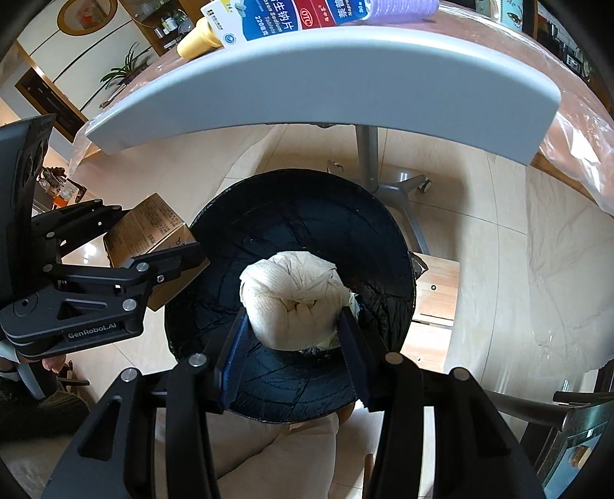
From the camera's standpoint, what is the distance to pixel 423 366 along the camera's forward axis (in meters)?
0.324

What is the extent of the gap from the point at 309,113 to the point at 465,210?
1040 mm

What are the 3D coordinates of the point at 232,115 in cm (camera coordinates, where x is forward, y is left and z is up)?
(8.9, 2.8, 6.4)

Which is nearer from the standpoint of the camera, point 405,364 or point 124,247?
point 405,364

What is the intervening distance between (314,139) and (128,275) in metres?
1.230

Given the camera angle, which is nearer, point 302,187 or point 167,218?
point 167,218

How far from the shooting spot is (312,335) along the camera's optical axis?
111mm

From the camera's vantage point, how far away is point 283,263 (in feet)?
0.409

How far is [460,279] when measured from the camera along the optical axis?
73.5 centimetres

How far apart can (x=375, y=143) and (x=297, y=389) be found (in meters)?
0.617

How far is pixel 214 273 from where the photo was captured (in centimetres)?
28.4

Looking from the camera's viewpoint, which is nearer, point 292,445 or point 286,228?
point 286,228

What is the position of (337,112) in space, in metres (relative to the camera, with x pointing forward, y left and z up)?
(0.074, -0.015, 0.053)

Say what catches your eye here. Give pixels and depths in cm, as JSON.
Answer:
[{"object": "gold box", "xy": [150, 227], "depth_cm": 13.2}, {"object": "small wooden stool", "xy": [438, 291], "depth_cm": 35.9}, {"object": "crumpled white paper wad", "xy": [291, 299], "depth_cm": 11.2}]

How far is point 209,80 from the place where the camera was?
71mm

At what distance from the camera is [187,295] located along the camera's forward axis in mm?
243

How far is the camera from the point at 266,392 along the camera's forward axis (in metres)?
0.205

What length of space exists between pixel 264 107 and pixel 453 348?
910 mm
